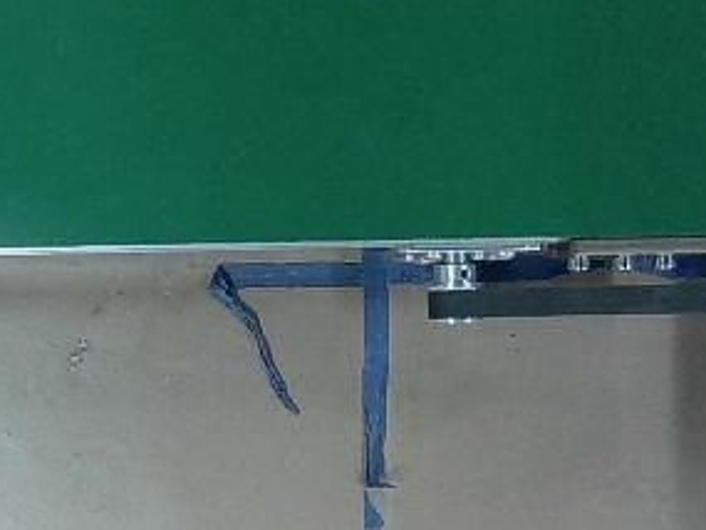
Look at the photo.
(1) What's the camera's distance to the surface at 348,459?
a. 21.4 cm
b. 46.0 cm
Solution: b
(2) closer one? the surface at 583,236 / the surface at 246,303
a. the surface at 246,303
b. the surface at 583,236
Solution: b
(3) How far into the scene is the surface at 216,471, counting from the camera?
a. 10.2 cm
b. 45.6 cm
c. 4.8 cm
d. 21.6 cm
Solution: b
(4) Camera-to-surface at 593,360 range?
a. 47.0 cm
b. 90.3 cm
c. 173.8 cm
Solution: a
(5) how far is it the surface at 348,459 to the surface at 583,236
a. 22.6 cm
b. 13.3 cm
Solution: b
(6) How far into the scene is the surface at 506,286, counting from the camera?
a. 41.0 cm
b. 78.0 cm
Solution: a
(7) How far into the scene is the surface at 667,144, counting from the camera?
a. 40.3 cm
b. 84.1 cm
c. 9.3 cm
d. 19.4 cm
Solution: a
